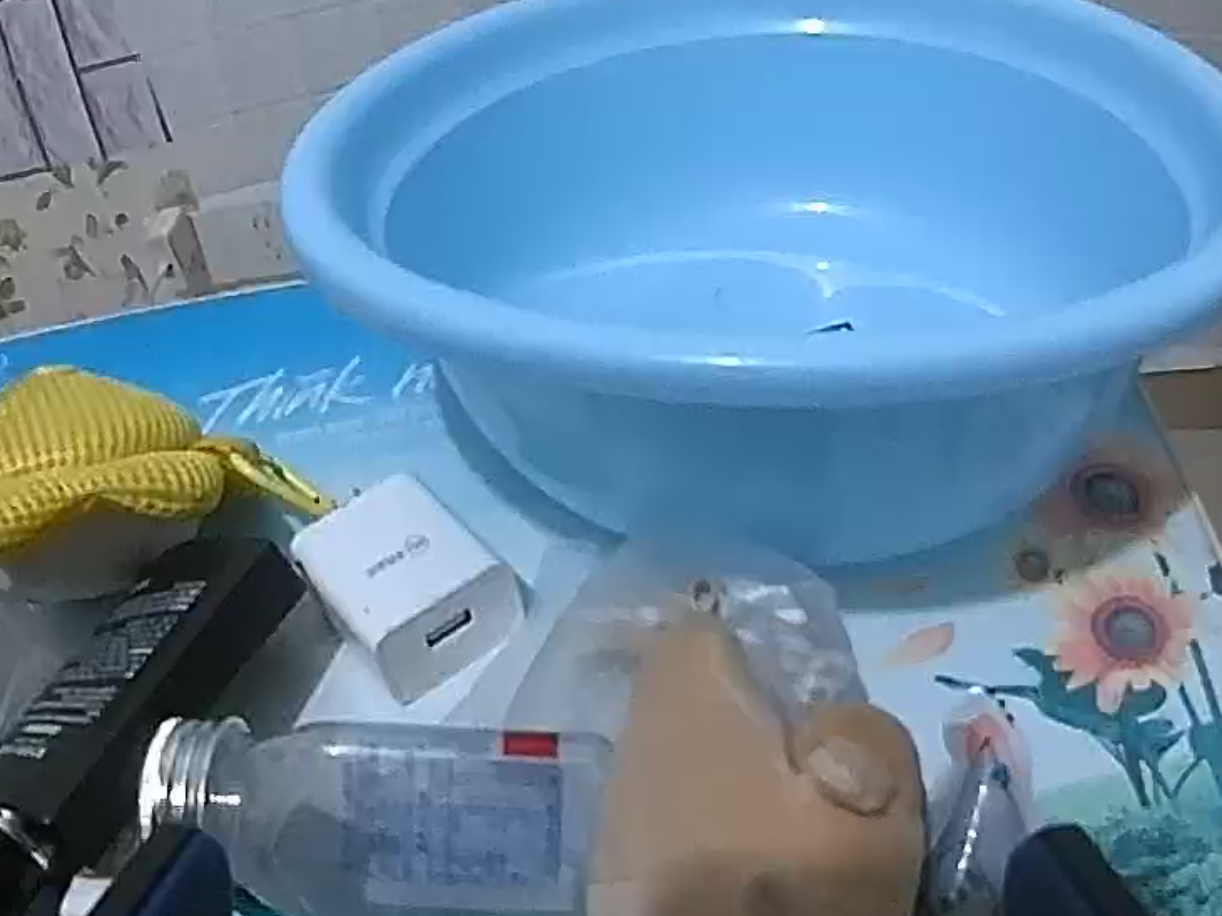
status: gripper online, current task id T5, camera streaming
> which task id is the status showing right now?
the current task id is T5.
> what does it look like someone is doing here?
it looks like a hand is handling a clear plastic item among the clutter on the table, maybe to sort or move it.
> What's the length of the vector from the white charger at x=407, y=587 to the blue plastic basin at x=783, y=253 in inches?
7.5
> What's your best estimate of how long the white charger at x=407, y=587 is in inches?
2.1
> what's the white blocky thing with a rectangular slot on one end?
it's a usb charger plug.
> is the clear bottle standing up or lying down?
the clear bottle is lying on its side.
